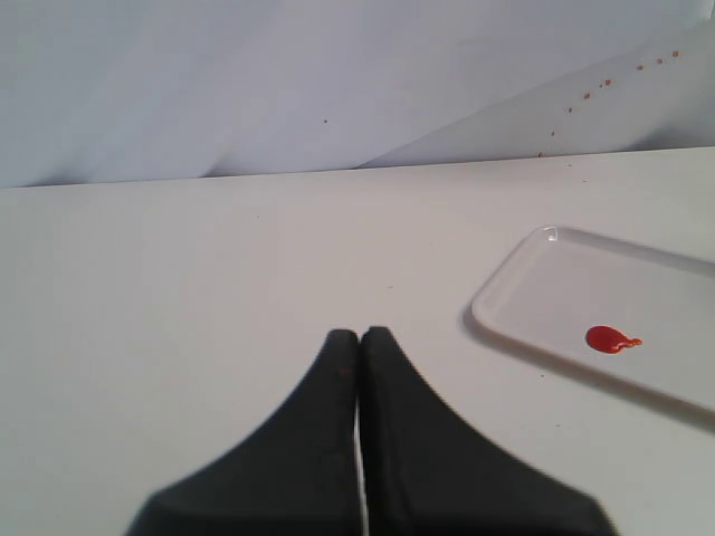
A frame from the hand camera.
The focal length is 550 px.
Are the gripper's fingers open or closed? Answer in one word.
Closed
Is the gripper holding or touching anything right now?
No, the gripper doesn't appear to be holding anything.
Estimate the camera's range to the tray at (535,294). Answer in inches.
18.1 inches.
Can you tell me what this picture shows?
A dark gripper points out over a mostly bare white surface, with a pale shallow tray holding a red blob on the right and small reddish spots on the white backdrop behind.
